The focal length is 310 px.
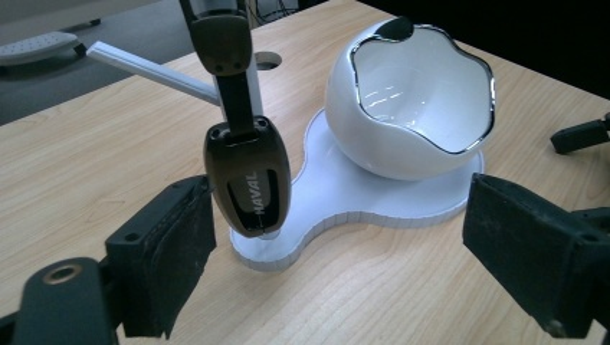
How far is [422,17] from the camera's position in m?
0.62

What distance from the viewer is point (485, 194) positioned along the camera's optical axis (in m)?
0.09

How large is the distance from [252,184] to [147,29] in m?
1.96

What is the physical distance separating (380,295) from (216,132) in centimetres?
16.2

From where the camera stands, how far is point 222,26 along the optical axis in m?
0.10

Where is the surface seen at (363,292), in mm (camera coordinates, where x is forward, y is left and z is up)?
(221, -41, -85)

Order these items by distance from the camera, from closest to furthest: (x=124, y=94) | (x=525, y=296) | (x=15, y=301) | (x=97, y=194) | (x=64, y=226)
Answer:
(x=525, y=296) < (x=15, y=301) < (x=64, y=226) < (x=97, y=194) < (x=124, y=94)

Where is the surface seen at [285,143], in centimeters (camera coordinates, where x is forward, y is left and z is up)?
(32.2, 2.0, 3.1)

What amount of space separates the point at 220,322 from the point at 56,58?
188.0cm

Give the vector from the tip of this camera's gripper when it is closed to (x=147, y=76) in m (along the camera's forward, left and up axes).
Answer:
(0.015, 0.075, 0.047)

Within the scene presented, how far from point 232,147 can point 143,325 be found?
8.4 centimetres

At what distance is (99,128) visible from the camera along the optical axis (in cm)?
33.2

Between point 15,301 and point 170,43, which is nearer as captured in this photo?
point 15,301

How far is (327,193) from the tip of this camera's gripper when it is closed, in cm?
14.9

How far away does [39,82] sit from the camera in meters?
1.40

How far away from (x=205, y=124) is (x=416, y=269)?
0.825ft

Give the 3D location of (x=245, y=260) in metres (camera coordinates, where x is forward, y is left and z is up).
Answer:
(0.228, 0.044, -0.064)

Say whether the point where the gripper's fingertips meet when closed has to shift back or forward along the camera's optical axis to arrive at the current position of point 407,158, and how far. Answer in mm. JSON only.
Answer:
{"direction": "forward", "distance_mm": 103}

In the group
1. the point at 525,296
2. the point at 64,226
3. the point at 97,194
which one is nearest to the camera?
the point at 525,296

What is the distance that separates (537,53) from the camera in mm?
528

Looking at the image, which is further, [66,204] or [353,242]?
[66,204]

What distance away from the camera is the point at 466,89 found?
0.26 metres

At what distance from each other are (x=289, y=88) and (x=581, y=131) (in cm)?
30.0

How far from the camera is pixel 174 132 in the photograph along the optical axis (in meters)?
0.33

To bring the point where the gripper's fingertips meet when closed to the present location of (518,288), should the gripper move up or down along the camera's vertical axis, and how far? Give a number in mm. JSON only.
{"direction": "down", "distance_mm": 21}

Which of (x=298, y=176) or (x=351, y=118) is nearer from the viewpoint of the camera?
(x=351, y=118)

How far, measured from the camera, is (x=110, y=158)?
11.93 inches
